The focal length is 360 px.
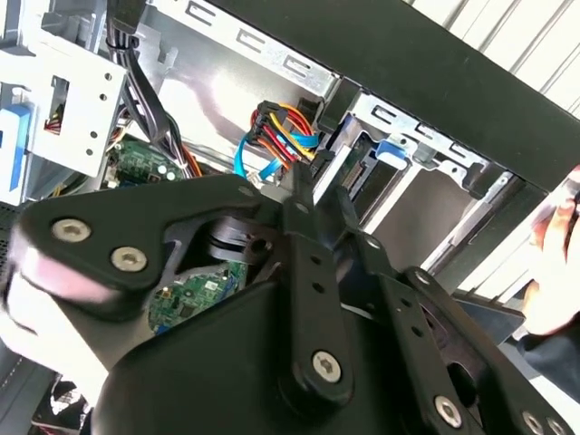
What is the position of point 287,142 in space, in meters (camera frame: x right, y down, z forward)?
(-0.001, -0.038, 0.190)

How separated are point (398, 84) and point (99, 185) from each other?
0.311m

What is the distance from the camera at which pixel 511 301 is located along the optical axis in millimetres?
490

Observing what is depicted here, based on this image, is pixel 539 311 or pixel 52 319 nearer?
pixel 52 319

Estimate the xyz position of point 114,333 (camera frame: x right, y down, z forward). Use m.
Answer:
(-0.033, 0.022, 0.066)

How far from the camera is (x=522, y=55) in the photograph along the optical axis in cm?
32.8

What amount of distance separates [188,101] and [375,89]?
22.0cm

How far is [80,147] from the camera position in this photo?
0.585 ft

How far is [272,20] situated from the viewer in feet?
0.476

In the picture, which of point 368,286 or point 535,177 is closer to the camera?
point 368,286

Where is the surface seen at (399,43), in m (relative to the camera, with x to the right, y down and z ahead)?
(0.046, -0.073, 0.150)

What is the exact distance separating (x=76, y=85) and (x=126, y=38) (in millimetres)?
36

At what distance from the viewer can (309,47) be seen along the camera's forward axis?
0.151 metres

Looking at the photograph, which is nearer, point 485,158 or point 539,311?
point 485,158

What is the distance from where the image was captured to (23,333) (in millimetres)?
74

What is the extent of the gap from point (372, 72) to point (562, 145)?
0.106 meters

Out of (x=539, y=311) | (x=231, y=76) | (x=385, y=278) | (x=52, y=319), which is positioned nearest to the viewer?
(x=52, y=319)

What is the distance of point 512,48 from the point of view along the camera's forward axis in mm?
324

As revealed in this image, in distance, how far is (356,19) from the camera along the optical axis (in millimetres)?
145

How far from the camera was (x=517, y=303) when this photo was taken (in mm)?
493

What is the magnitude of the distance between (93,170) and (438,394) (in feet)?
0.603

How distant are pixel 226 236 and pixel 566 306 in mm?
555

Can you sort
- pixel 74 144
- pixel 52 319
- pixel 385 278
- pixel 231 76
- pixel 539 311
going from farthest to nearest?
pixel 539 311 → pixel 231 76 → pixel 74 144 → pixel 385 278 → pixel 52 319
